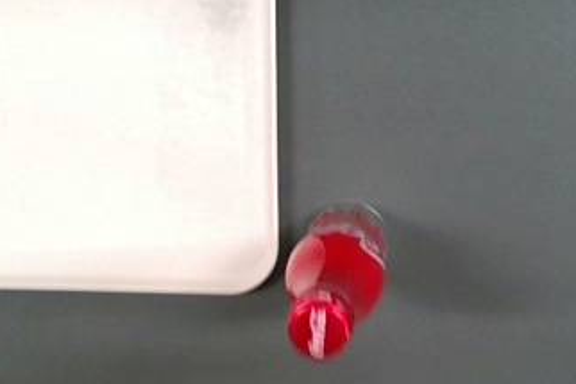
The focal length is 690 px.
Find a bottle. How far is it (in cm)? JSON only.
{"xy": [337, 270], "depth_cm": 32.4}
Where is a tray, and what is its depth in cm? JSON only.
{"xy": [29, 58], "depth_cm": 44.5}
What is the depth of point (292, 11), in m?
0.436
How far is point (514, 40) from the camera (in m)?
0.436
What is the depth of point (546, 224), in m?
0.456
